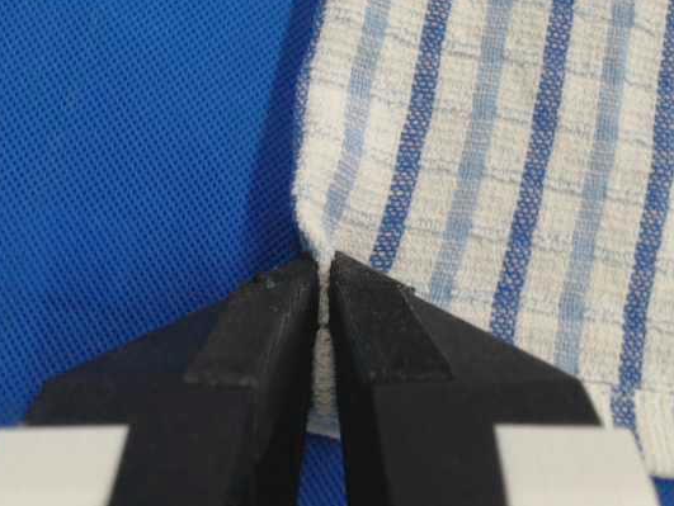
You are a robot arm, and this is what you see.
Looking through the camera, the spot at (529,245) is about 16.8 centimeters away.
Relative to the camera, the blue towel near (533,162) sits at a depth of 17.0 centimeters.
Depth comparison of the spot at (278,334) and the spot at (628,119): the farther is the spot at (628,119).
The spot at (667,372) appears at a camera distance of 17.0 centimeters.
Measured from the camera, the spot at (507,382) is 9.2 centimeters away.
